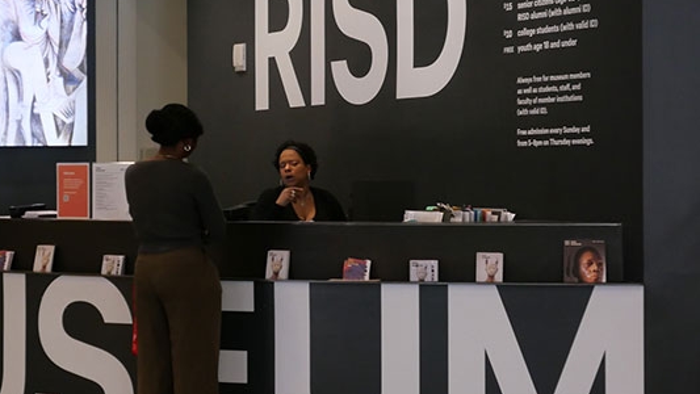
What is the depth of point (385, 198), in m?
8.602
